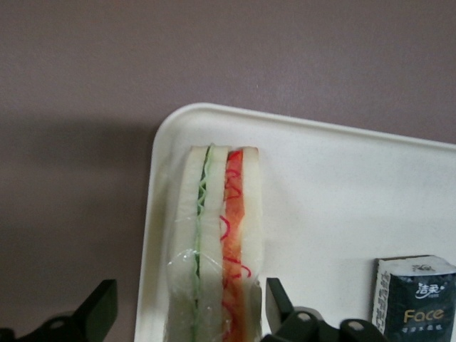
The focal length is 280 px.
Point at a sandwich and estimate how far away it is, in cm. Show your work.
Position in the image: (217, 242)
Opposite edges: (172, 243), (262, 245)
Span in the image = sqrt((262 - 172)^2 + (245 - 243)^2) = 90 px
Physical span ≈ 5.1 cm
Depth = focal length * physical span / span in the image = 280 * 5.1 / 90 = 15.9 cm
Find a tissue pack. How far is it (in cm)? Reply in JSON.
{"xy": [414, 296], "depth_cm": 20.2}
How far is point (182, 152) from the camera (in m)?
0.197
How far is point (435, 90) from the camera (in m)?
0.207
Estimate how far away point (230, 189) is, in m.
0.175
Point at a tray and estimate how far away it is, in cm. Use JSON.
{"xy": [320, 185], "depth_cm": 21.3}
